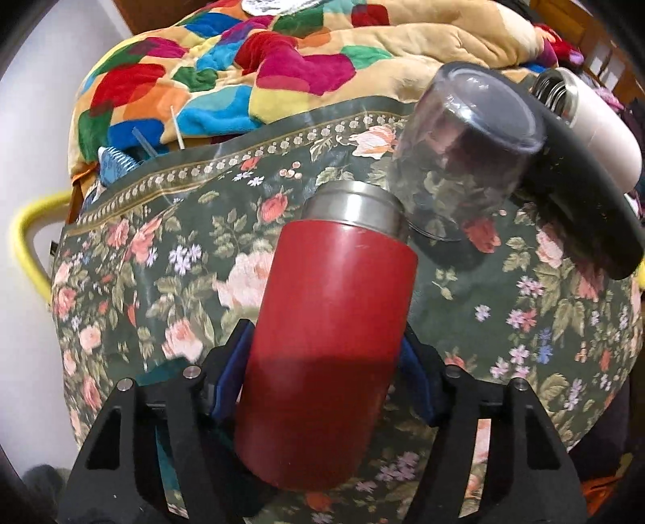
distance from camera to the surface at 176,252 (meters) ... 0.16
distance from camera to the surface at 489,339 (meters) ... 0.12
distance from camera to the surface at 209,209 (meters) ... 0.16
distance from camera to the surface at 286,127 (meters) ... 0.28
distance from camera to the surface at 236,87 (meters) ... 0.31
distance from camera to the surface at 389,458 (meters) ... 0.11
